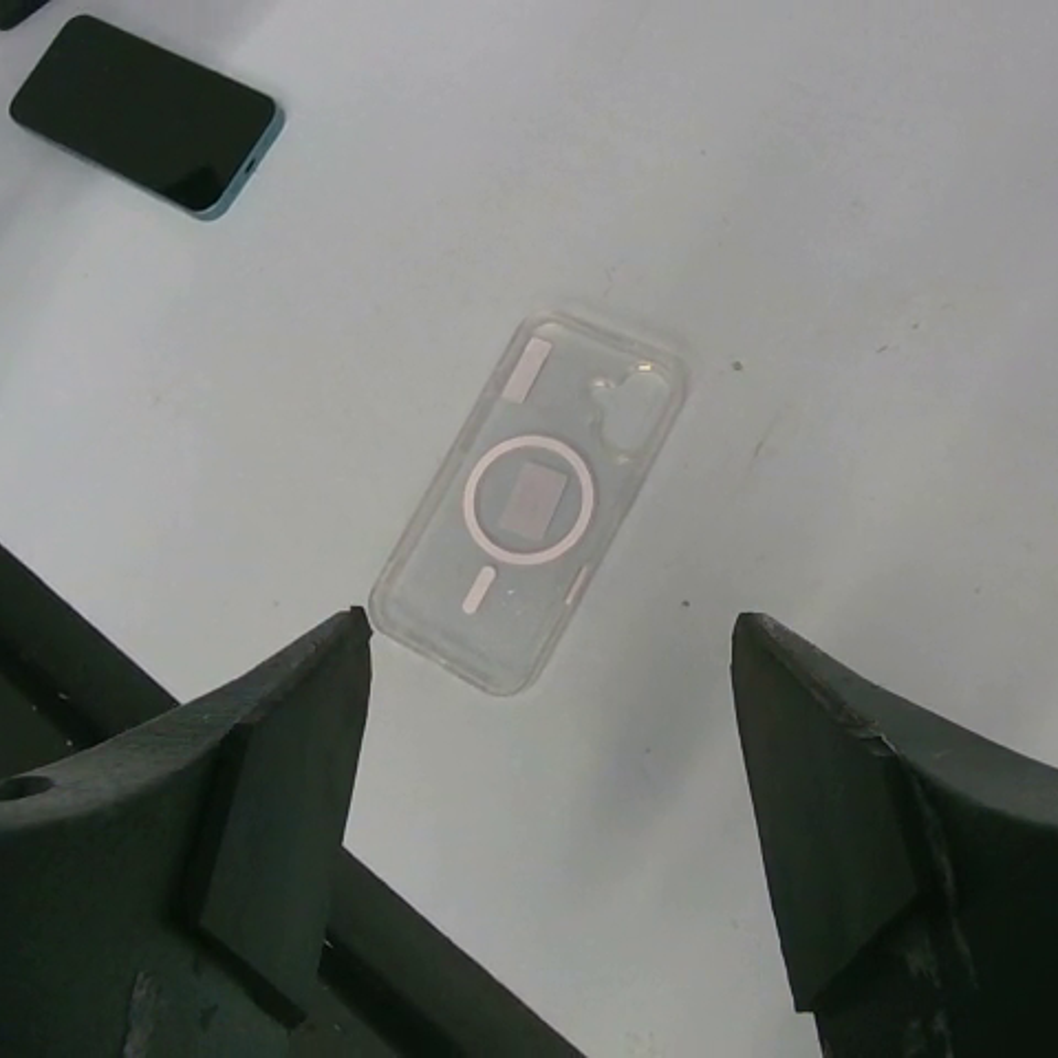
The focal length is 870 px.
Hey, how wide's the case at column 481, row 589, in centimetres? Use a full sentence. The real-world width of the case at column 481, row 589 is close to 7.8 cm.
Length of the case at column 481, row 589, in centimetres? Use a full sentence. The longest measurement of the case at column 481, row 589 is around 15.4 cm.
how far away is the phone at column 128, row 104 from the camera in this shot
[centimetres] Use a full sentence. In this image, the depth of the phone at column 128, row 104 is roughly 43.8 cm.
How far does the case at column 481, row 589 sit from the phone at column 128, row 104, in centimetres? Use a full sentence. The segment joining the phone at column 128, row 104 and the case at column 481, row 589 has a length of 32.1 cm.
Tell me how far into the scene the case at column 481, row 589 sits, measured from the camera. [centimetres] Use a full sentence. The camera is separated from the case at column 481, row 589 by 35.0 cm.
